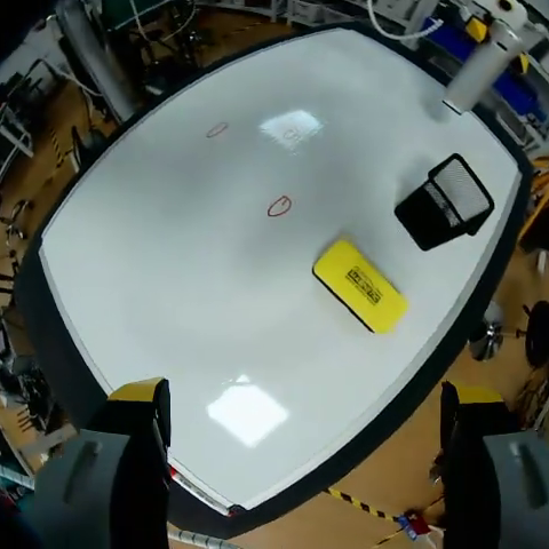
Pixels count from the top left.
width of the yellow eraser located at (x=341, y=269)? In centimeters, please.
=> 5.2 cm
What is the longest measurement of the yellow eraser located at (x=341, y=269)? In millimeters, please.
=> 112 mm
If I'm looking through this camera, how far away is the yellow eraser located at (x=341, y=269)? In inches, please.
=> 10.1 in
